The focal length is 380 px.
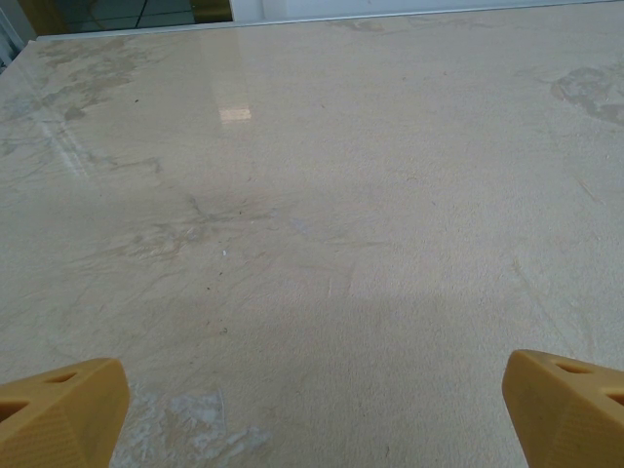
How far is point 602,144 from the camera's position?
23.8 centimetres

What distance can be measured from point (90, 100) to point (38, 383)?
28.5 cm

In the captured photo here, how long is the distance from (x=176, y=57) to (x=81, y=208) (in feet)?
0.598

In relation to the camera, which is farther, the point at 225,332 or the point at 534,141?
the point at 534,141

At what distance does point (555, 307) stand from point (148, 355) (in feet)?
0.602

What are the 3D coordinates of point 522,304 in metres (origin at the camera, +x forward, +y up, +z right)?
(0.173, -0.033, 0.098)

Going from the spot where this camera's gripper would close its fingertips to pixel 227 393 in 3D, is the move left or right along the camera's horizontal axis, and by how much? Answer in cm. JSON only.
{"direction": "left", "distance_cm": 3.4}

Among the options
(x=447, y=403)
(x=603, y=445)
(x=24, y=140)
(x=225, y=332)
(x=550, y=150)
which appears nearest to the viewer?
(x=603, y=445)

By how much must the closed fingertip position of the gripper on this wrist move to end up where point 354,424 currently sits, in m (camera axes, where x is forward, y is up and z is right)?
(0.051, -0.040, 0.017)

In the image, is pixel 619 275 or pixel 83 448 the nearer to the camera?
pixel 83 448

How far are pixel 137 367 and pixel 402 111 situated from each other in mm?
227

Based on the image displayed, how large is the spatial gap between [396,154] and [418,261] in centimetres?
8.2

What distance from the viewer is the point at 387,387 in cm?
15.3

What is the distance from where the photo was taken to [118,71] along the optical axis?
326 mm

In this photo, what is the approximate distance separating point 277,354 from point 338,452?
0.148 ft

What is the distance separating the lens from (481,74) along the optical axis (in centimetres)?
29.4

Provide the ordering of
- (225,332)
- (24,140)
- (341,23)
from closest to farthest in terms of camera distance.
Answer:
1. (225,332)
2. (24,140)
3. (341,23)

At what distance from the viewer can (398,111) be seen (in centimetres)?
26.9

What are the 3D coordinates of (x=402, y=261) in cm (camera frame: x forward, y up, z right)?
(19.0, -1.5, 4.7)

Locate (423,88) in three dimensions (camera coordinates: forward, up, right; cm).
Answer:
(28.7, 10.9, 8.8)

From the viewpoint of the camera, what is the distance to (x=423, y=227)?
0.203 m

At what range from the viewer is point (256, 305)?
0.179 meters

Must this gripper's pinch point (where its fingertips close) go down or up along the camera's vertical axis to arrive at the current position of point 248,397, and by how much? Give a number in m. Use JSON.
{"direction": "down", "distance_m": 0.033}

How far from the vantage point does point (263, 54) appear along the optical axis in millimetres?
333

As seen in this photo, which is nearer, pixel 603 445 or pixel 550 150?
pixel 603 445

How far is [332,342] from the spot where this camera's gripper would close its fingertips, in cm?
7.4

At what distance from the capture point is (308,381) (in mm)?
156
